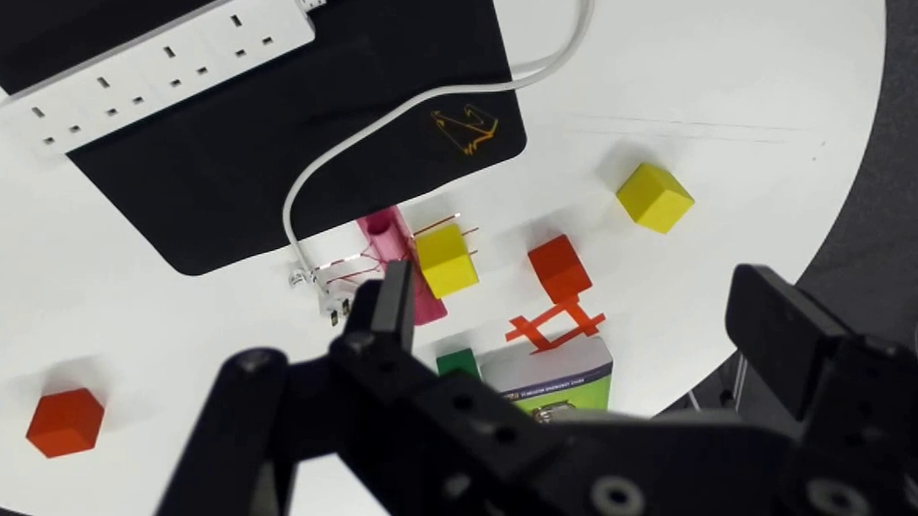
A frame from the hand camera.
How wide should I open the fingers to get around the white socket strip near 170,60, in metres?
0.049 metres
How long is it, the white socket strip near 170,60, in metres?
0.233 metres
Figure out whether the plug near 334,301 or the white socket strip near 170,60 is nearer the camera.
the white socket strip
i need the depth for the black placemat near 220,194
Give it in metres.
0.528 metres
